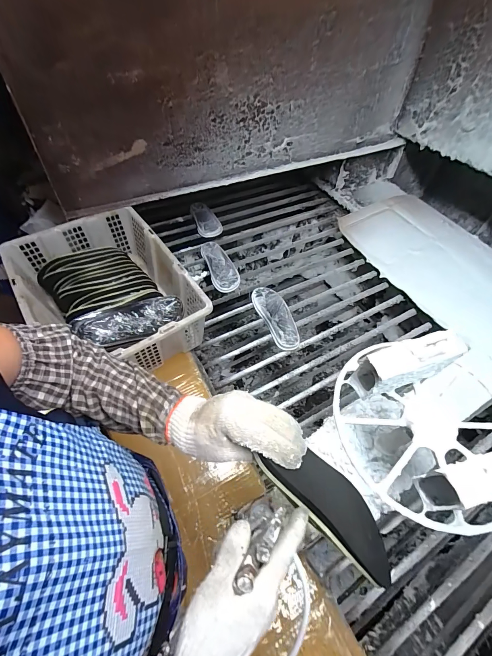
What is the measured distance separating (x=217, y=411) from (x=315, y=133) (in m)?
1.100

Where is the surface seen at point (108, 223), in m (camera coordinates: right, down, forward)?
(-0.400, -0.304, 0.878)

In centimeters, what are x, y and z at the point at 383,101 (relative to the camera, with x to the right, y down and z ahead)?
(51.7, -85.3, 113.0)

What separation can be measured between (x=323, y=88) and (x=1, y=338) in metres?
1.105

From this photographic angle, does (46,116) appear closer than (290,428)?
No

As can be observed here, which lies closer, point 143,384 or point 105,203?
point 143,384

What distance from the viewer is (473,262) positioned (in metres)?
1.054

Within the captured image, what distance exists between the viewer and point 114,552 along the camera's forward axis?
0.903ft

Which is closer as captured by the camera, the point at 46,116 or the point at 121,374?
the point at 121,374

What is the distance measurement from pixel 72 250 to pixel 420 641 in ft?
4.617

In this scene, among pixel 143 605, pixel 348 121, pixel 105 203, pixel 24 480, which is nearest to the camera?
pixel 24 480

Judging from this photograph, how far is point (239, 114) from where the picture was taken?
0.881 meters

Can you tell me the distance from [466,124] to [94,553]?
1.477 m

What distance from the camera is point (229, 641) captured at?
262mm

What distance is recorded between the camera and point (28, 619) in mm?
197

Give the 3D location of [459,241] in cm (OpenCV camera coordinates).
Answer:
(79.7, -32.4, 112.2)

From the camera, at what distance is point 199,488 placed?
0.607 metres

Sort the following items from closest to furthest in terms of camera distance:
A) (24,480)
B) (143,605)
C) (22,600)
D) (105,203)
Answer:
(22,600) < (24,480) < (143,605) < (105,203)

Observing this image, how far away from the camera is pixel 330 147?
1125 mm

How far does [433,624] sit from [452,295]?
3.072 ft

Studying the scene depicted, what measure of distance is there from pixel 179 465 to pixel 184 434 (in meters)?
0.318

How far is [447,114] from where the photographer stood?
1063 mm

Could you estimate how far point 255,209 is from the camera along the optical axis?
128.5 cm
